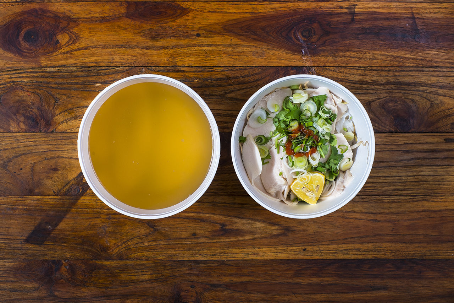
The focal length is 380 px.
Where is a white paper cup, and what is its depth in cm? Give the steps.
Position in the image: (358, 152)
Edge pixels: (247, 190), (366, 113)
Size in the image = √((366 - 247)² + (190 - 113)²) = 142 px
Real size ≈ 15.4 cm
Depth = focal length · real size / size in the image = 380 · 15.4 / 142 = 41.2 cm
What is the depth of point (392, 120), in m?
0.47
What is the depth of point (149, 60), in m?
0.46
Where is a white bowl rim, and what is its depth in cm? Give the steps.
Position in the image: (269, 90)
Edge pixels: (241, 109), (365, 181)
Size in the image = √((365 - 241)² + (181 - 109)²) = 143 px
Real size ≈ 15.2 cm
Depth = focal length · real size / size in the image = 380 · 15.2 / 143 = 40.4 cm
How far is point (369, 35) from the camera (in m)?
0.47
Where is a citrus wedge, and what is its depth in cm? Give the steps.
Position in the image: (309, 186)
Edge pixels: (294, 194), (324, 178)
Size in the image = √((324 - 294)² + (194 - 178)²) = 34 px
Real size ≈ 3.6 cm
Depth = focal length · real size / size in the image = 380 · 3.6 / 34 = 40.2 cm
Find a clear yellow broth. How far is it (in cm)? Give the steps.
Position in the image: (150, 145)
Edge pixels: (134, 84), (165, 207)
Size in the image = √((165 - 134)² + (207 - 84)²) = 127 px
Real size ≈ 13.8 cm
Depth = focal length · real size / size in the image = 380 · 13.8 / 127 = 41.3 cm
